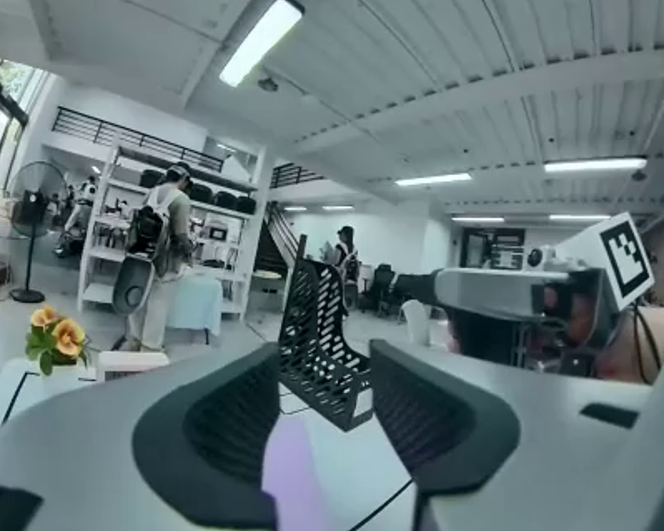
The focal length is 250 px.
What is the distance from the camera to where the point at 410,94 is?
7.120 feet

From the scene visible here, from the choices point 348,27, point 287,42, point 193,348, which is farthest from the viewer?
point 193,348

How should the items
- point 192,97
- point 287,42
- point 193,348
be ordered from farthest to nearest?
point 192,97, point 193,348, point 287,42

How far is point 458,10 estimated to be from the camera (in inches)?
42.70

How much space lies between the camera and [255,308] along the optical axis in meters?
3.97

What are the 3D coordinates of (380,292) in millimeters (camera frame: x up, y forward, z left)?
(-586, 5410, -1037)

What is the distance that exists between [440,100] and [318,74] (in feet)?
4.17

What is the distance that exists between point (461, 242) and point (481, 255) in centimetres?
55.2

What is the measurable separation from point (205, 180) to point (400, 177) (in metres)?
3.48

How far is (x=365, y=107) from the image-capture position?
2.56 metres

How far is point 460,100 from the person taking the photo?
1909 mm

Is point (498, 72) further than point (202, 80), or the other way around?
point (202, 80)

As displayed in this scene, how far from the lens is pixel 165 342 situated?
2130mm

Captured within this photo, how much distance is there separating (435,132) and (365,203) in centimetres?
295.9

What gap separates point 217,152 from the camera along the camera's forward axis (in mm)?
7462

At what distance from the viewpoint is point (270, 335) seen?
306.0 cm

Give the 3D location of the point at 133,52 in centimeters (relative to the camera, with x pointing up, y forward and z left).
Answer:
(224.0, 167.1, 220.2)

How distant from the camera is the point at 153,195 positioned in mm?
1711

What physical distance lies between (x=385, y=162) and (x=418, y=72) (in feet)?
7.24

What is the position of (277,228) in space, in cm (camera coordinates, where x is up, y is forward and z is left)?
(90.6, 615.2, 138.5)

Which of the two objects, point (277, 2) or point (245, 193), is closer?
point (277, 2)

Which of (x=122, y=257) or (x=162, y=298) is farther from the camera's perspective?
(x=122, y=257)

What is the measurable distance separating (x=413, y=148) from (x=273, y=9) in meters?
2.83
